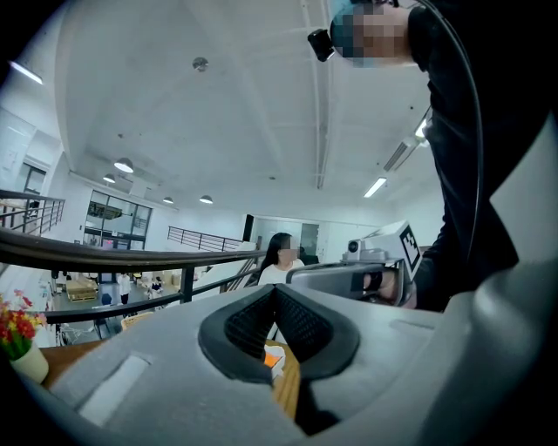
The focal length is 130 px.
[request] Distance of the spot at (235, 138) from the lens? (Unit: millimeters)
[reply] Around 3178 mm.
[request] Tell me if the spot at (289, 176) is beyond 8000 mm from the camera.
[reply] No.
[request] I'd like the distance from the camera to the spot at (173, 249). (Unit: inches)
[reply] Around 255.5 in.
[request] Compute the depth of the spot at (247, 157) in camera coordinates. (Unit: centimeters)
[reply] Around 398.5 cm.
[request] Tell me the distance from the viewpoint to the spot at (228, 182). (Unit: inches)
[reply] Around 231.7 in.
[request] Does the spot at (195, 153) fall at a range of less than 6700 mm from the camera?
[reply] Yes.
